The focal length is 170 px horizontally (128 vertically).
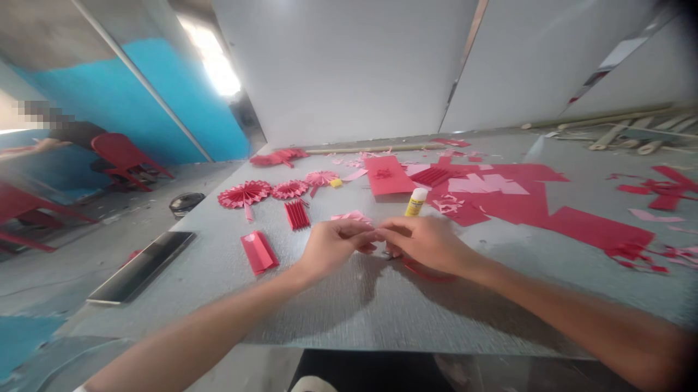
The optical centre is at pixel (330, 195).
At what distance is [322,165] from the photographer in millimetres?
630

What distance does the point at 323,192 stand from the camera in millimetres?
484

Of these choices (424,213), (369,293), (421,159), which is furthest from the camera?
(421,159)

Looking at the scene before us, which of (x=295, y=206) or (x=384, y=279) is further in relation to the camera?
(x=295, y=206)

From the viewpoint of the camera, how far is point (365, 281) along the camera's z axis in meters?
0.26

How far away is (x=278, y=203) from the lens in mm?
461

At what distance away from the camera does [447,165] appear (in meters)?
0.54

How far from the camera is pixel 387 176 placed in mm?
495

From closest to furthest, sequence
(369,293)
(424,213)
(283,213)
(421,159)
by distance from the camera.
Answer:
(369,293) < (424,213) < (283,213) < (421,159)

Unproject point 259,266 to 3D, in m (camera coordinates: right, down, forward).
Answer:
(-0.119, 0.158, 0.293)

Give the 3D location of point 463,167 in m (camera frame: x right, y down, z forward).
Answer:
(0.403, -0.116, 0.520)

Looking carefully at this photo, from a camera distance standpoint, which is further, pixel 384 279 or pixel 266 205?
pixel 266 205

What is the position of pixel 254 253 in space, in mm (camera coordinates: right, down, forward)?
(-136, 138, 312)

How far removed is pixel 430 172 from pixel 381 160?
170 millimetres

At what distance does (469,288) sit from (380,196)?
26.6 cm

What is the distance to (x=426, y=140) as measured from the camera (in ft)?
2.46

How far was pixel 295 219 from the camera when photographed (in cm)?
37.6

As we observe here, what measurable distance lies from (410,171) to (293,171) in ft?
1.25

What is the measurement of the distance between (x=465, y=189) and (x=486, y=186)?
5.6 cm

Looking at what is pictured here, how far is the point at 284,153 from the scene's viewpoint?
0.75 metres

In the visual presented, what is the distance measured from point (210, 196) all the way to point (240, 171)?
0.19m

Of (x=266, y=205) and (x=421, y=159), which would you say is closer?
(x=266, y=205)

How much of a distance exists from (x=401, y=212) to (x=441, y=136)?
2.148 feet
